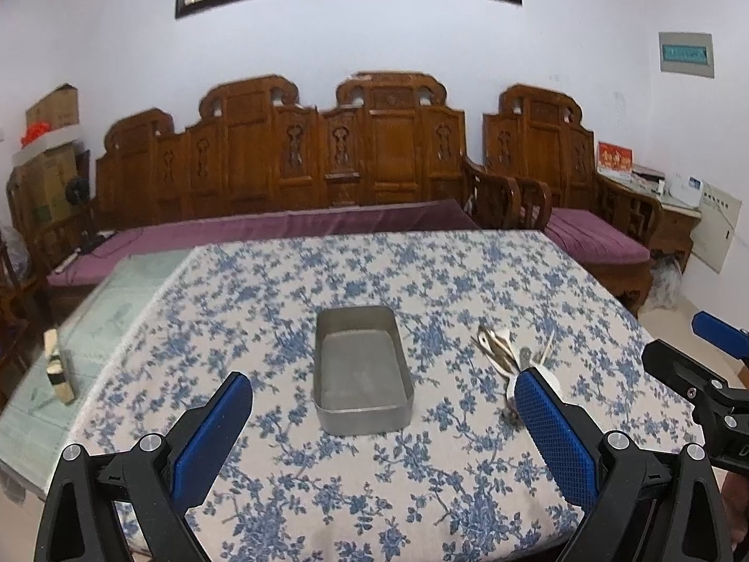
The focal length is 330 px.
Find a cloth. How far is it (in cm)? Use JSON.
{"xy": [452, 493], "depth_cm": 30.2}
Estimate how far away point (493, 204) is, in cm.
114.6
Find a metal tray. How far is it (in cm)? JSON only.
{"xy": [361, 376], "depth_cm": 46.2}
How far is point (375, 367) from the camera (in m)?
0.478
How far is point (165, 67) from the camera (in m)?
1.154
